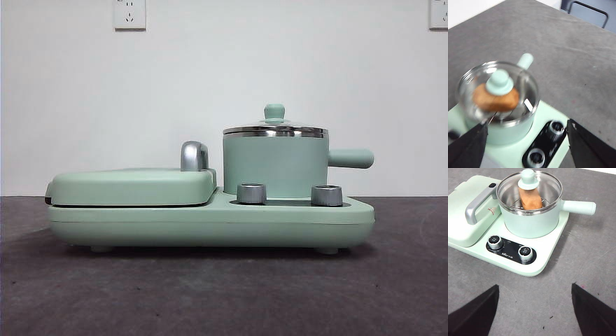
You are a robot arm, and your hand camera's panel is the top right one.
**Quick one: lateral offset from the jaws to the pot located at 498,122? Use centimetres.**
5.0 centimetres to the left, more or less.

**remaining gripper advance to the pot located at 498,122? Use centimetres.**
16.2 centimetres along the approach axis.

